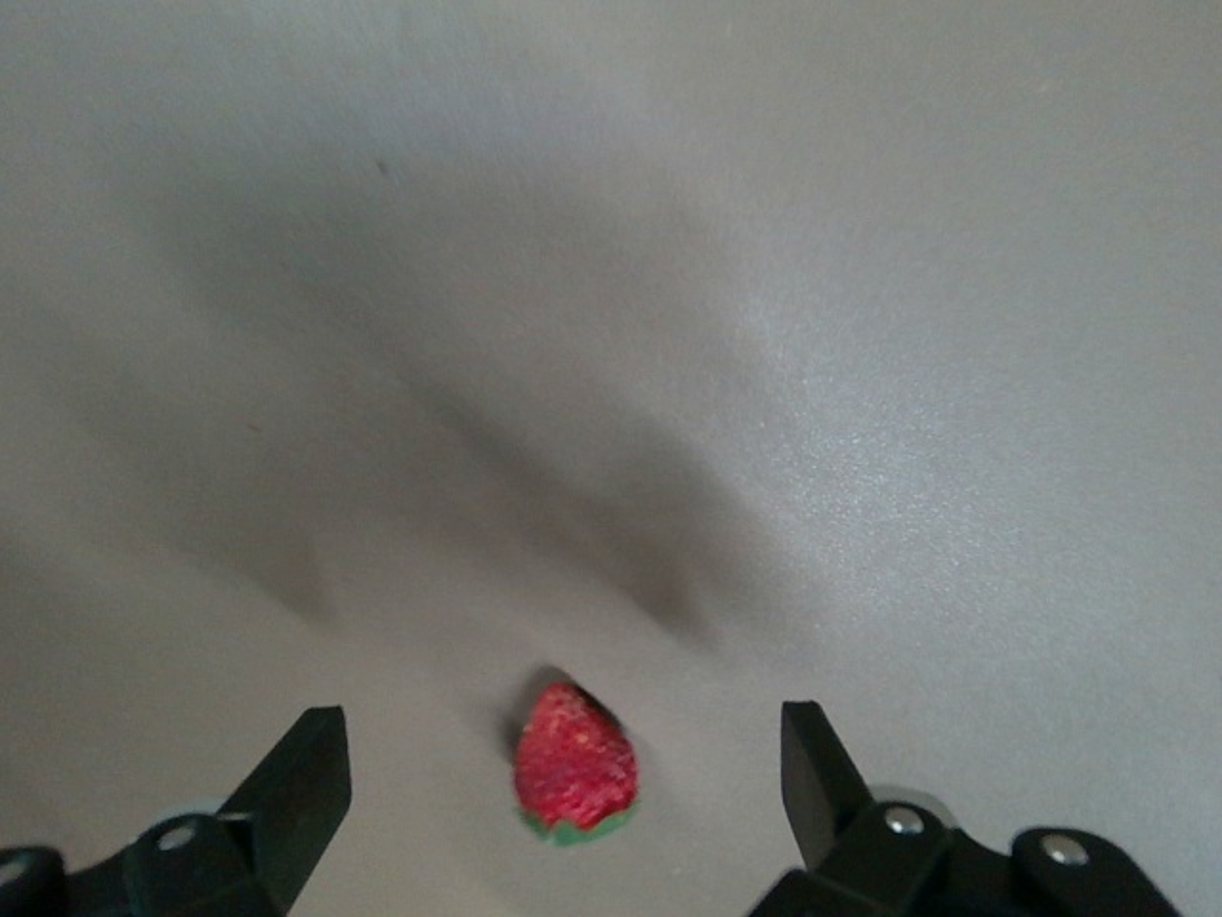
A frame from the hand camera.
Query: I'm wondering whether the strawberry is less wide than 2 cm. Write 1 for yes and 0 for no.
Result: 0
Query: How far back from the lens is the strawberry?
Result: around 17.8 cm
